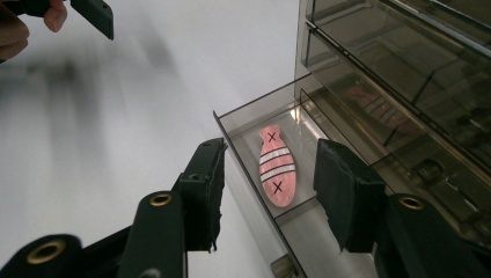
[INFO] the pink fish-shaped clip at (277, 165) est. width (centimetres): 2.3
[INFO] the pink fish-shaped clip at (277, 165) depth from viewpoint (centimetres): 16.8
